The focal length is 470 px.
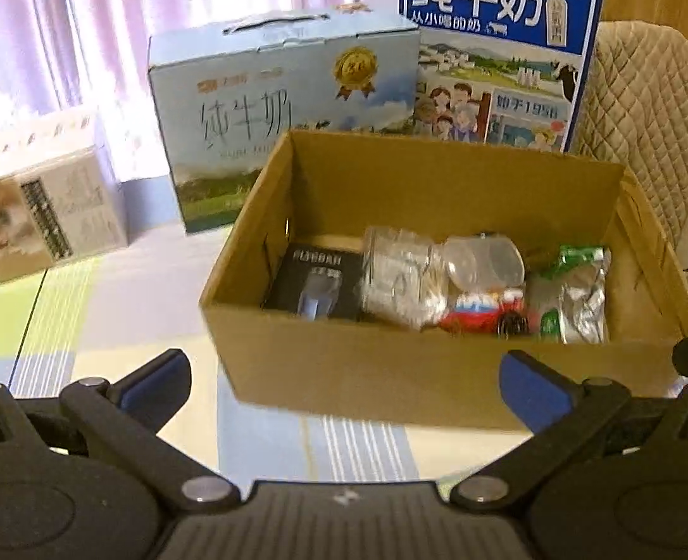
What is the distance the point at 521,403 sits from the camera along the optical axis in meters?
0.121

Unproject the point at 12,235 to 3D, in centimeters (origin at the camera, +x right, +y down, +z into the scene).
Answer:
(-36.2, -4.0, 42.3)

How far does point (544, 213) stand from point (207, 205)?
1.169ft

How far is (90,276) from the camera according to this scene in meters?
0.470

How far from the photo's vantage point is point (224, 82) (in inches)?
15.93

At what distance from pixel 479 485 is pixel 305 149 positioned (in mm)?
403

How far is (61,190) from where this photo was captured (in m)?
0.417

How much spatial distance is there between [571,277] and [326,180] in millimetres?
254

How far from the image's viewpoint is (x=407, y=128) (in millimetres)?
517

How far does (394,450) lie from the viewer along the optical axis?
348mm

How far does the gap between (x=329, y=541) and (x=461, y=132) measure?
569 mm

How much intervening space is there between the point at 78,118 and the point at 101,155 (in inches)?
2.84

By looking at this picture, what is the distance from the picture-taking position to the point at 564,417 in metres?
0.082

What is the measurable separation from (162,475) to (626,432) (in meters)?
0.088

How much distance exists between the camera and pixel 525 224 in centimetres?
45.5

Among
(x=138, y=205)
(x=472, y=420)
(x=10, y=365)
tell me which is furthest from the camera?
(x=138, y=205)

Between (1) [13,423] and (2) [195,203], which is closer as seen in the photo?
(1) [13,423]

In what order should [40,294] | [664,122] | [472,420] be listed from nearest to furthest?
[472,420] → [40,294] → [664,122]

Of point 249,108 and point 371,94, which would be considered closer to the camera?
point 249,108

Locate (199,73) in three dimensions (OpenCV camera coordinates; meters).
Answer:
(-0.134, -0.188, 0.390)

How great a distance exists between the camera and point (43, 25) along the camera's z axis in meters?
1.012

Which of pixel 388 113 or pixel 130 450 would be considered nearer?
pixel 130 450

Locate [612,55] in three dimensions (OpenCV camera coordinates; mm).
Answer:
(395, -320, 552)
